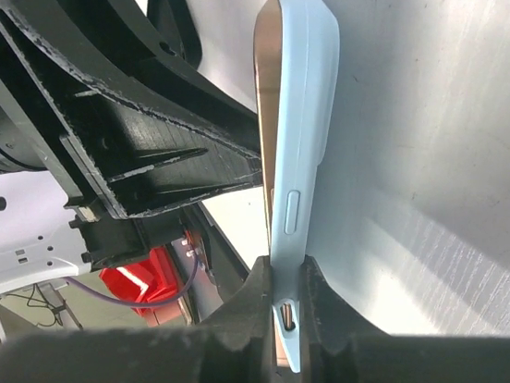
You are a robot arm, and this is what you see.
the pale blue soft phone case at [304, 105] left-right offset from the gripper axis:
0.5 centimetres right
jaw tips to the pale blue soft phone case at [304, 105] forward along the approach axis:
0.9 centimetres
